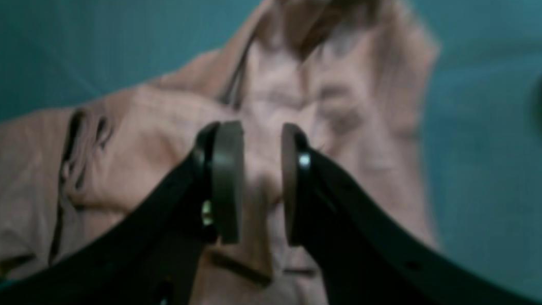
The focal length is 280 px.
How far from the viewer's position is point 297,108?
183 mm

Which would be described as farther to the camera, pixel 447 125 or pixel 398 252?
pixel 447 125

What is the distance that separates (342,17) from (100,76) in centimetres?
23.1

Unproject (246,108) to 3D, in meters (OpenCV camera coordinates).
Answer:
(-0.016, -0.028, 0.184)

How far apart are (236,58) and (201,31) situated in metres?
0.07

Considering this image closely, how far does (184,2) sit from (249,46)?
10.3 cm

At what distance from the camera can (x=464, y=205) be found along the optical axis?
0.509 feet

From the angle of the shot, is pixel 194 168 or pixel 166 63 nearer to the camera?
pixel 194 168

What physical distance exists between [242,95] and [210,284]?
12.8 cm

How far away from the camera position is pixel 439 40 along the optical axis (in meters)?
0.17

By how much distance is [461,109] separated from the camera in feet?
0.53

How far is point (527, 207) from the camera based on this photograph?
0.484 ft

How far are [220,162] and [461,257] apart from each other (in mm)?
144

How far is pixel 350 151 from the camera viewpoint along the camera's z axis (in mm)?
165

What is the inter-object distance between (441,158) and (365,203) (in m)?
0.11

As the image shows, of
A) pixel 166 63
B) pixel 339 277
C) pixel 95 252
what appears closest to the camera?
pixel 95 252

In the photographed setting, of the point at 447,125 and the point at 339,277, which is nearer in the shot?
the point at 339,277

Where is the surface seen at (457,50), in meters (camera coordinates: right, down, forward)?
(0.104, -0.057, 0.163)

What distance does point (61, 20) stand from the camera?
1.007 ft

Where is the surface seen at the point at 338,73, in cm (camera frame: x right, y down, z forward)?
(4.1, -4.8, 17.4)

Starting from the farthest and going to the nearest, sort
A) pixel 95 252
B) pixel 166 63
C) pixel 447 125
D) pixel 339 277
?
pixel 166 63, pixel 447 125, pixel 339 277, pixel 95 252

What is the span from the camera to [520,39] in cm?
15.3

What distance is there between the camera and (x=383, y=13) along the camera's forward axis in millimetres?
165
